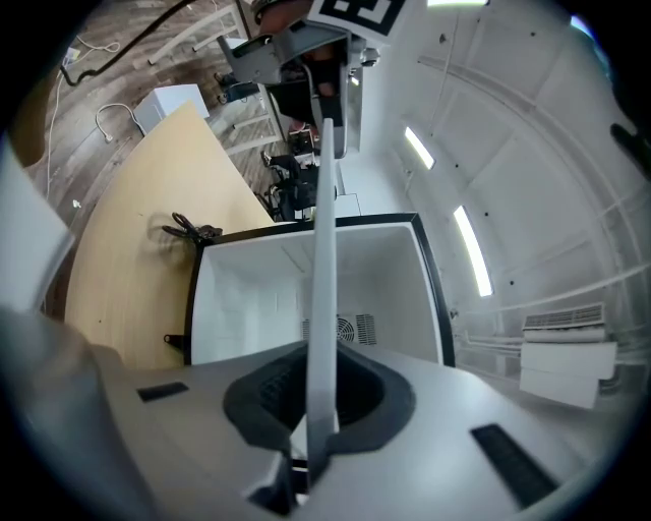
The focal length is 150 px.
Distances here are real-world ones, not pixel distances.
**What's the straight distance from point 243,312 over to point 363,139?**
about 4.811 m

**So how far away from us is point 460,326 in this picture?**
about 2.010 m

**Need depth of point 397,287 from the camera.**
about 0.307 m

**Need depth of point 293,229 from the camera.**
about 0.265 m

**How far are point 293,229 and point 397,287 from each other?**
about 0.240 m

**Depth reading at point 288,282?**
about 0.441 m

